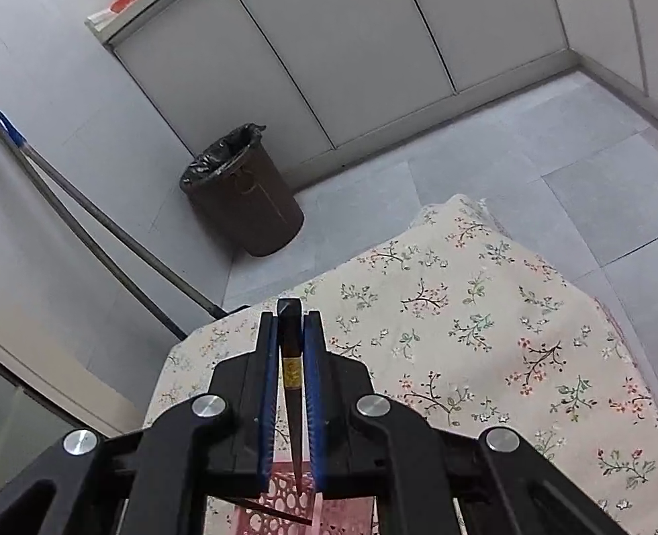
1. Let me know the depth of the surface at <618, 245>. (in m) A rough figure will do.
0.64 meters.
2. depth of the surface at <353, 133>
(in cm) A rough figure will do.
119 centimeters.
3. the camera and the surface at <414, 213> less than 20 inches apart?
No.
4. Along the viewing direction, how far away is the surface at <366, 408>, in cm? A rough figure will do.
8 centimeters.
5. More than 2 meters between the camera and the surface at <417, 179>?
No.
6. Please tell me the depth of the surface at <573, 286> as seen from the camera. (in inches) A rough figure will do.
15 inches.
